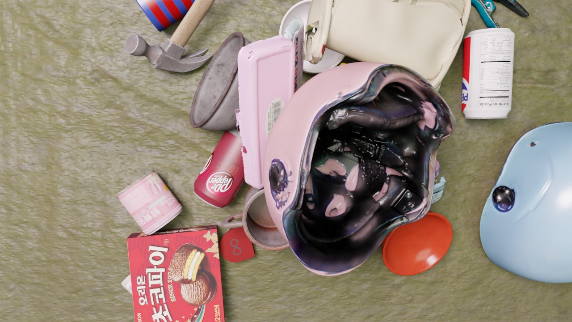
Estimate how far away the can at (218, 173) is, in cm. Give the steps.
Endpoints: (237, 131), (197, 196)
Real span ~ 11.6 cm
Span in the image = sqrt((237 - 197)**2 + (196 - 131)**2) = 76 px
Focal length ~ 410 px
Depth = focal length * real span / span in the image = 410 * 11.6 / 76 = 62.6 cm
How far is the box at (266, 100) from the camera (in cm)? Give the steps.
Endpoints: (268, 38), (262, 187)
Real span ~ 19.8 cm
Span in the image = sqrt((268 - 262)**2 + (187 - 38)**2) = 149 px
Depth = focal length * real span / span in the image = 410 * 19.8 / 149 = 54.5 cm
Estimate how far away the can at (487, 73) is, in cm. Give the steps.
Endpoints: (489, 28), (486, 118)
Real span ~ 14.1 cm
Span in the image = sqrt((489 - 486)**2 + (118 - 28)**2) = 90 px
Depth = focal length * real span / span in the image = 410 * 14.1 / 90 = 64.2 cm
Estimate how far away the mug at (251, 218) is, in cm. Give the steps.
Endpoints: (243, 208), (289, 246)
Real span ~ 8.9 cm
Span in the image = sqrt((289 - 243)**2 + (246 - 208)**2) = 60 px
Depth = focal length * real span / span in the image = 410 * 8.9 / 60 = 60.8 cm
